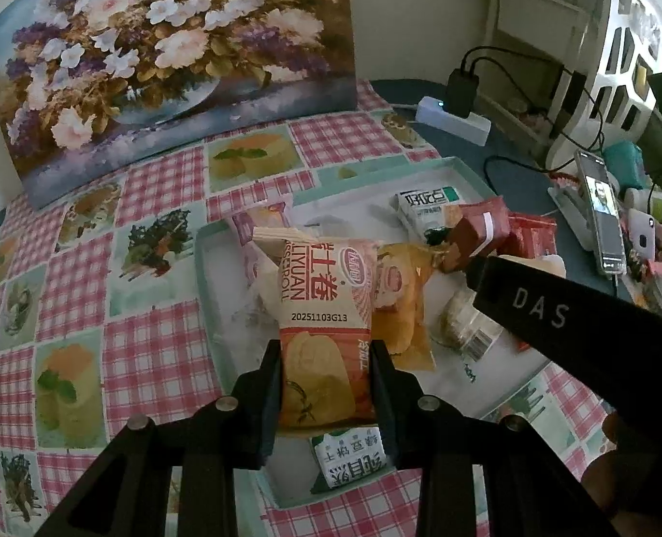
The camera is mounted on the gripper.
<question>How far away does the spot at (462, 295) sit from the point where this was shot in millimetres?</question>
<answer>218 mm</answer>
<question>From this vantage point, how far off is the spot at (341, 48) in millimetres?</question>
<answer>349 mm</answer>
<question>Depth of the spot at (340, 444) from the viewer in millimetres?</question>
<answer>151 mm</answer>
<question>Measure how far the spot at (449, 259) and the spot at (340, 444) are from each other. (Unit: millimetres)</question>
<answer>168 mm</answer>
